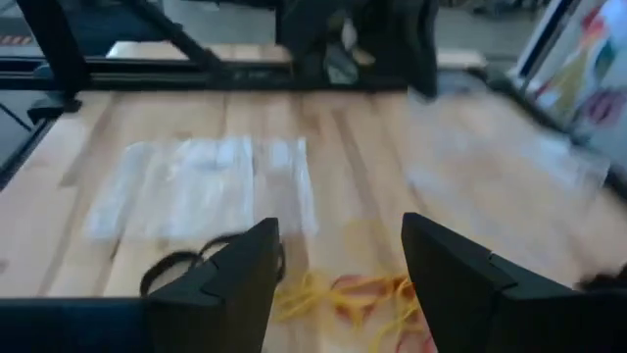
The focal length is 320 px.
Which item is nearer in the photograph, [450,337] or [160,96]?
[450,337]

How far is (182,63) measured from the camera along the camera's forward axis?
51.8 centimetres

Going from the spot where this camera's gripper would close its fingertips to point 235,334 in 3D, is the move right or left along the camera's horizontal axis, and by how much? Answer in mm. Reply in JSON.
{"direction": "left", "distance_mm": 25}

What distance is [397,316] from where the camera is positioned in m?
0.27

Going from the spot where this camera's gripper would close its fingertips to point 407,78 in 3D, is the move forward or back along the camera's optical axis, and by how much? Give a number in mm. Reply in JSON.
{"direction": "forward", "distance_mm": 146}

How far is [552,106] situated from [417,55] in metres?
1.44

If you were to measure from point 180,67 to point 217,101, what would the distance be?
0.10 m

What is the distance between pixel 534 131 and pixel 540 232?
0.23 meters

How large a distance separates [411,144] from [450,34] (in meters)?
3.13

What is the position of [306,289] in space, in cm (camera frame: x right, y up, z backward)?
(-0.4, -10.0, -28.2)

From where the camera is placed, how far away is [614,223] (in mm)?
374

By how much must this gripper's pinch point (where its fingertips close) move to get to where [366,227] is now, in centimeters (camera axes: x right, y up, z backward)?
(4.9, -3.6, -23.0)

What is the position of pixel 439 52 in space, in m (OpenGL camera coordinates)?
(0.279, 0.270, -0.688)

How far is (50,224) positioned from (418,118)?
490mm

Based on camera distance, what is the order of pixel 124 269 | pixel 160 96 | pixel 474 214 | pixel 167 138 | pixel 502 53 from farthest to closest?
pixel 502 53 > pixel 160 96 > pixel 167 138 > pixel 474 214 > pixel 124 269

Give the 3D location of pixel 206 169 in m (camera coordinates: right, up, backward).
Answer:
(-0.125, 0.009, -0.379)

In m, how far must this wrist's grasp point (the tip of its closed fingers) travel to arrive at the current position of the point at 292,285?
0.19

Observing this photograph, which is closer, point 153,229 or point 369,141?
point 153,229

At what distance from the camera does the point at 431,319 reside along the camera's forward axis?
85 mm

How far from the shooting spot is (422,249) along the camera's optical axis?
8.9cm

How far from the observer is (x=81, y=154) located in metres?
0.38

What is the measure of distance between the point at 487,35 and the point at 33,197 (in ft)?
12.21

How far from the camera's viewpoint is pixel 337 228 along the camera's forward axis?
336 millimetres

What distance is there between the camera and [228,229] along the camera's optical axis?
12.63 inches

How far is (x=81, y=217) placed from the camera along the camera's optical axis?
31.9 cm

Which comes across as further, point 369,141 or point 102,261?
point 369,141

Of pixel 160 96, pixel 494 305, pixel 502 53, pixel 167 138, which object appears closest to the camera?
pixel 494 305
